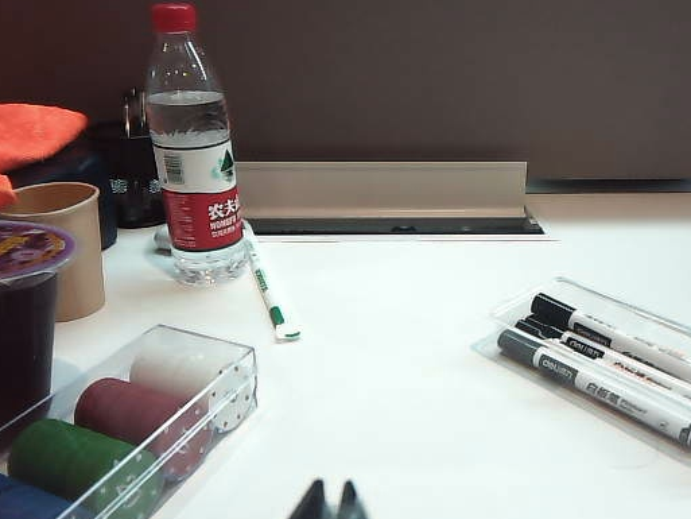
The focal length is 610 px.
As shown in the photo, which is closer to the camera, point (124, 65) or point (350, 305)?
point (350, 305)

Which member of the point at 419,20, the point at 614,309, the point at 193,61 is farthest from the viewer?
the point at 419,20

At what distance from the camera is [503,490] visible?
31.6 centimetres

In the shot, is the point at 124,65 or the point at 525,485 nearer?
the point at 525,485

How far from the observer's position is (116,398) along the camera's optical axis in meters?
0.338

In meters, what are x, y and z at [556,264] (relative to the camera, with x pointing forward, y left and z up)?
(0.568, -0.201, -0.005)

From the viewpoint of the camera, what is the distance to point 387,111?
705mm

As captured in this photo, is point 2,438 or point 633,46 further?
point 633,46

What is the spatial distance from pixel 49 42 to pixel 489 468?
2.100ft

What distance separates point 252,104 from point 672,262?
0.476m

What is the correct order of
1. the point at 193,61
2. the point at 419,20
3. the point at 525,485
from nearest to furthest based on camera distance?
the point at 525,485 < the point at 193,61 < the point at 419,20

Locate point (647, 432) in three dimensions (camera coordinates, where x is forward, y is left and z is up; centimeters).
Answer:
(35.2, -17.9, -10.2)

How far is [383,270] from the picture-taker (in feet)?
1.856

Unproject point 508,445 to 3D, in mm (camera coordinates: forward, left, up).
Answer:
(346, -94, -107)

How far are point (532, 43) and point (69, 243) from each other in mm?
529

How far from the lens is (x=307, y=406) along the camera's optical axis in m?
0.387

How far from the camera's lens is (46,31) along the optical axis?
68.5 cm

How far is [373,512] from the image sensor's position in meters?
0.306

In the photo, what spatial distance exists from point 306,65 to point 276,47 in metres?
0.036

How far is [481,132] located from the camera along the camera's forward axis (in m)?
0.711

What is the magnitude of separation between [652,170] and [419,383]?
0.496 metres

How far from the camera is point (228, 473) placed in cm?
33.6

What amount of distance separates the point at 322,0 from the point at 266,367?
1.372 feet
